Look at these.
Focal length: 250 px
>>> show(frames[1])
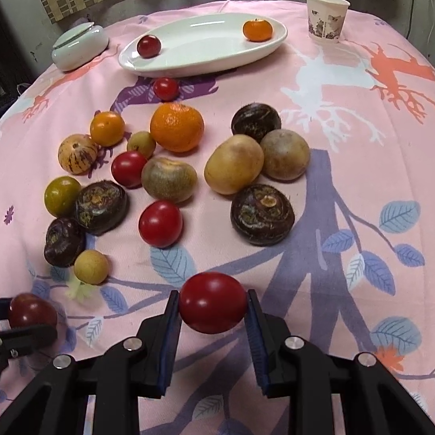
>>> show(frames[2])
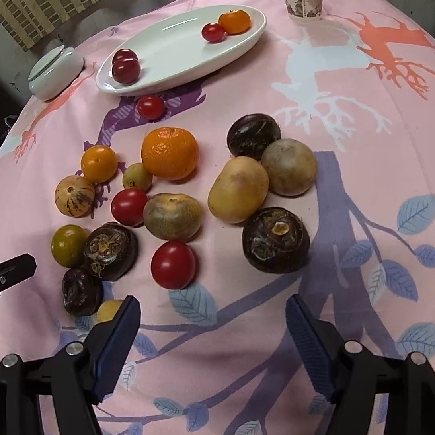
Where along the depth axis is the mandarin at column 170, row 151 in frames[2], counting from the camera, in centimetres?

17 cm from the camera.

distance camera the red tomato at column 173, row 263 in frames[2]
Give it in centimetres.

About 15 cm.

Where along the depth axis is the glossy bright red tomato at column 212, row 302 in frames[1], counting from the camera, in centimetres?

About 10 cm from the camera.

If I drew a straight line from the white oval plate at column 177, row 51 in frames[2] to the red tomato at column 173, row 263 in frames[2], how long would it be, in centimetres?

My estimate is 32 cm.

